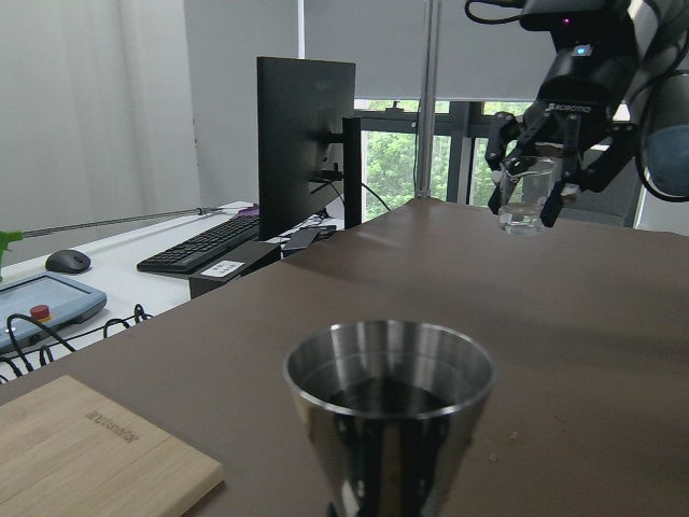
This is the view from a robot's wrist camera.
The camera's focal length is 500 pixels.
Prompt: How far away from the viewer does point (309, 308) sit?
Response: It's about 28.7 in away.

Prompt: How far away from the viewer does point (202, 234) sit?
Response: It's about 51.9 in away.

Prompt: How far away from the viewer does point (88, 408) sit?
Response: It's about 19.0 in away.

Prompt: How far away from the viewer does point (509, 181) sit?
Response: It's about 18.2 in away.

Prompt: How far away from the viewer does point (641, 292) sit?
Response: It's about 30.6 in away.

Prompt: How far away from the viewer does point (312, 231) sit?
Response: It's about 48.7 in away.

